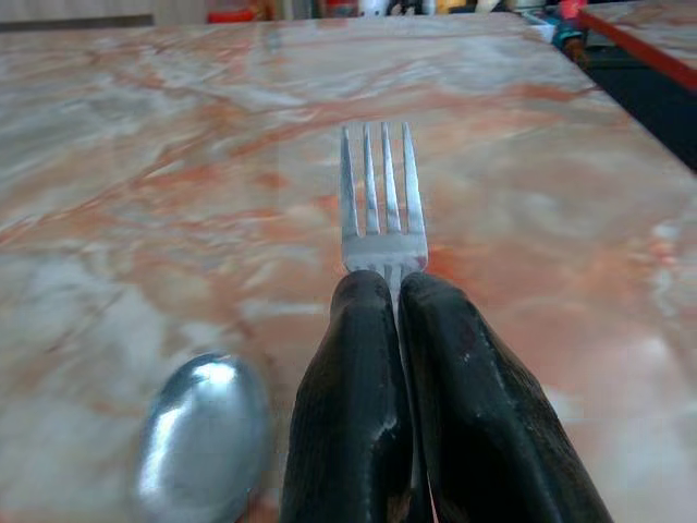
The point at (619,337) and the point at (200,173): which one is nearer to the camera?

The point at (619,337).

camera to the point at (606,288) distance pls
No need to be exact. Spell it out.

Nineteen centimetres.

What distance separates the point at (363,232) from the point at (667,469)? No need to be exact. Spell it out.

Eleven centimetres.

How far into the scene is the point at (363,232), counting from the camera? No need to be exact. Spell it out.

Fourteen centimetres.

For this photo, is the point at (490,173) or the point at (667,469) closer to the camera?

The point at (667,469).

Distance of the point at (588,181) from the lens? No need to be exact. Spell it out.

Twenty-six centimetres.

